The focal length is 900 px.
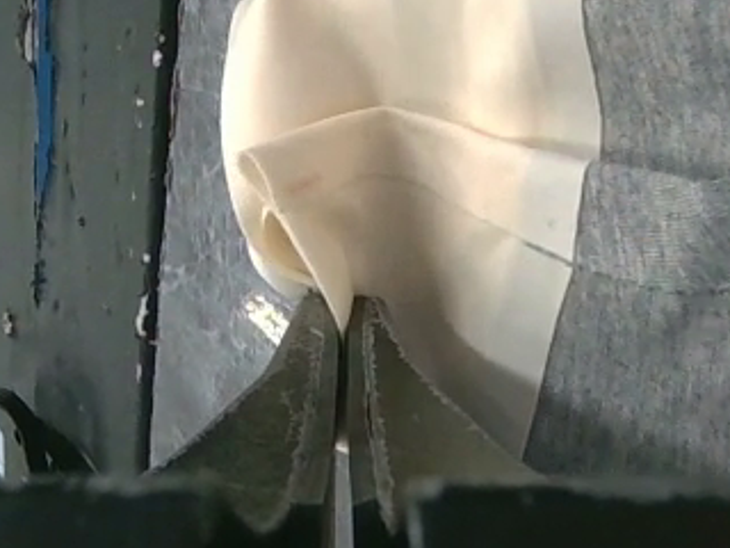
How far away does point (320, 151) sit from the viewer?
142 millimetres

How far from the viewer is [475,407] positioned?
0.474 feet

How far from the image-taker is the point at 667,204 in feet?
0.366

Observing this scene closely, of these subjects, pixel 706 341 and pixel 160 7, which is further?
pixel 160 7

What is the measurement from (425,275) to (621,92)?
4.5 centimetres

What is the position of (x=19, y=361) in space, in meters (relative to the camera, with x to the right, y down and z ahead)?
(-0.120, 0.030, 0.312)

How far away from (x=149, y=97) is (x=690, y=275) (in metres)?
0.144

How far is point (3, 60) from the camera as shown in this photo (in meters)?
0.271

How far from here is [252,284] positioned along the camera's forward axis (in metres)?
0.197

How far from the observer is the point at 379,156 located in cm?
14.2

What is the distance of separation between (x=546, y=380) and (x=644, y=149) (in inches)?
1.50

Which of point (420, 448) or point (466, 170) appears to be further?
point (466, 170)

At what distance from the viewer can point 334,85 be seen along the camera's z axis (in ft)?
0.468

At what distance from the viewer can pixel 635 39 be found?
0.109 metres

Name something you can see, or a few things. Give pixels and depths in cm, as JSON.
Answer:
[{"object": "cream strip", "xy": [432, 133], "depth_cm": 13.6}]

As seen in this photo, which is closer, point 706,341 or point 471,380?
point 706,341

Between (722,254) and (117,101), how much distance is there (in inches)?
6.46

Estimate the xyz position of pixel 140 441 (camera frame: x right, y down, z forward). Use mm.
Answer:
(-65, 48, 260)
